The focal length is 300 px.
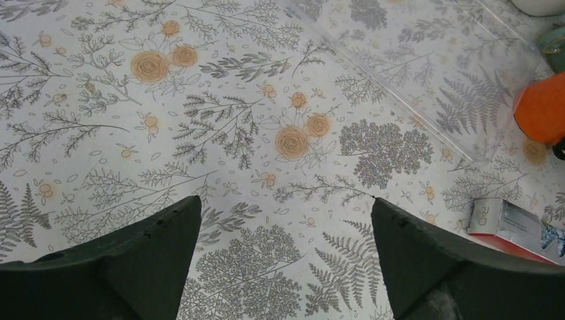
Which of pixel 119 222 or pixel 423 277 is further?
pixel 119 222

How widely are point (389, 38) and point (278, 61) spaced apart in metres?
0.170

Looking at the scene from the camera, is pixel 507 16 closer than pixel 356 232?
No

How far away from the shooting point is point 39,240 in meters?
0.283

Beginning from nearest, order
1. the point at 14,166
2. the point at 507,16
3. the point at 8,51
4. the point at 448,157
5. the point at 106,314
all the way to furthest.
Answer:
the point at 106,314 < the point at 14,166 < the point at 8,51 < the point at 448,157 < the point at 507,16

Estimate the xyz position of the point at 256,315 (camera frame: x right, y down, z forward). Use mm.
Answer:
(-26, 160, 305)

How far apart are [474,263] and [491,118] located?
0.453 m

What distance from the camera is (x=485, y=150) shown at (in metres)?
0.412

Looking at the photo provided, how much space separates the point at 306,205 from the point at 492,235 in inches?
8.70

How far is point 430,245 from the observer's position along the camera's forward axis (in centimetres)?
8.5

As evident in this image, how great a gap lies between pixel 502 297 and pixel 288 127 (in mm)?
313

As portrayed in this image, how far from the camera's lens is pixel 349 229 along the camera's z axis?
34.6 cm

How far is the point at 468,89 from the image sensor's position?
0.431 metres

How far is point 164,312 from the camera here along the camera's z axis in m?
0.107

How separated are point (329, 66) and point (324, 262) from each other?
0.801ft

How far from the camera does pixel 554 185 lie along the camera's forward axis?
0.423m

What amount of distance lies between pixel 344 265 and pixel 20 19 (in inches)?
17.38

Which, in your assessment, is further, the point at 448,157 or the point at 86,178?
the point at 448,157

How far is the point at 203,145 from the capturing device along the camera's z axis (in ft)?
1.098

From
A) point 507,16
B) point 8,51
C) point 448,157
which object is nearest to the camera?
point 8,51

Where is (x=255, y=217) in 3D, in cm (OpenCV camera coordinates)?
(-3.0, 6.3, 32.8)

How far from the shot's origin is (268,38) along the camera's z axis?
1.256 ft

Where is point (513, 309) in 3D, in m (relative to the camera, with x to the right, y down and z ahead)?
(0.043, 0.028, 0.054)
